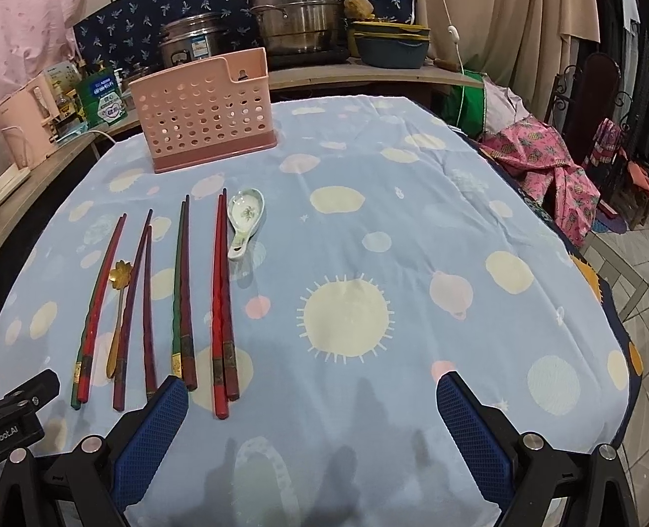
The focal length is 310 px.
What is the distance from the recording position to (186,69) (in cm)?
29.8

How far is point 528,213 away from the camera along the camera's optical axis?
0.281 m

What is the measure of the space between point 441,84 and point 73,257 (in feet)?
3.274

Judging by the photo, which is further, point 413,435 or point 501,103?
point 501,103

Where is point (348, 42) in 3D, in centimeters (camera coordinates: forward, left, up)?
(89.6, -9.2, 80.0)

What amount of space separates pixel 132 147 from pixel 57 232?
249mm

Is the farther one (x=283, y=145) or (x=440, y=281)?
(x=283, y=145)

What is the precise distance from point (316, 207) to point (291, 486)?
0.771 feet

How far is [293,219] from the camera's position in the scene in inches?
11.05

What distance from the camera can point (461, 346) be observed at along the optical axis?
185mm

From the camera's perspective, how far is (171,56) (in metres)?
0.761

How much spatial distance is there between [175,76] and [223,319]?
31.4cm

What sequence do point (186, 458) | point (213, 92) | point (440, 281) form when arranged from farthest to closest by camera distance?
1. point (213, 92)
2. point (440, 281)
3. point (186, 458)

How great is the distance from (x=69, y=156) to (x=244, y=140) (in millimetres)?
471

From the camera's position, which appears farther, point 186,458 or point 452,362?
point 452,362

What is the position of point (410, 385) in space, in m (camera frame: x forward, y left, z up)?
(0.169, -0.052, -0.072)

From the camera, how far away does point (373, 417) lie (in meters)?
0.156

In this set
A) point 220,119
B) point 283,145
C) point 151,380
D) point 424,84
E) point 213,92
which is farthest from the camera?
point 424,84

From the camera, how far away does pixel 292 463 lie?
0.139 m

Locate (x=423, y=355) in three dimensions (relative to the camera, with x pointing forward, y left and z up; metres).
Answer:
(0.182, -0.063, -0.057)

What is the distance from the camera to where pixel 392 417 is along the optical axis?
15.6 cm

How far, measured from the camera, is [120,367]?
0.177 meters

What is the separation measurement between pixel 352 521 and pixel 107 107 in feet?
3.271
